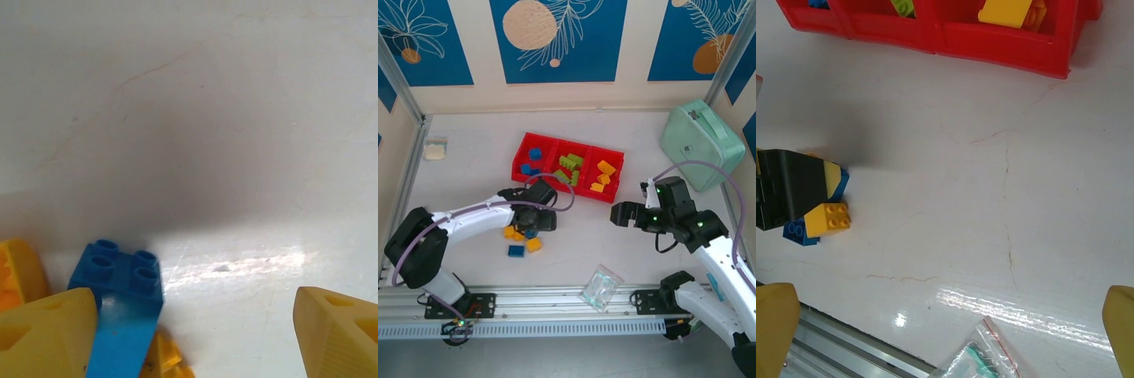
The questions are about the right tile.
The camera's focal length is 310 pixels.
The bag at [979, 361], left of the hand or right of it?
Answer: right
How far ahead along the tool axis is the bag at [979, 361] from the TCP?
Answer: 10.4 centimeters
